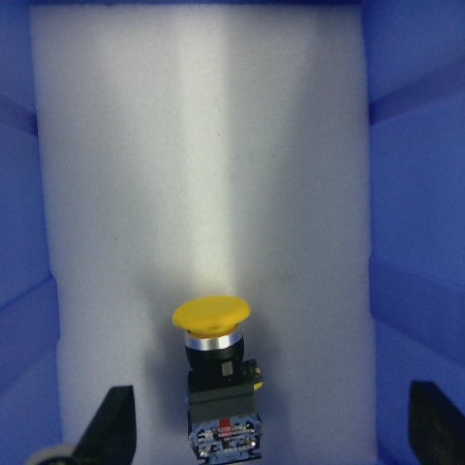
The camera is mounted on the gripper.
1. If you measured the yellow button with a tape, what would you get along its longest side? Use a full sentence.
The actual length of the yellow button is close to 38 mm.
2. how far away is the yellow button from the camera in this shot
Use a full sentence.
The distance between the lens and the yellow button is 216 mm.
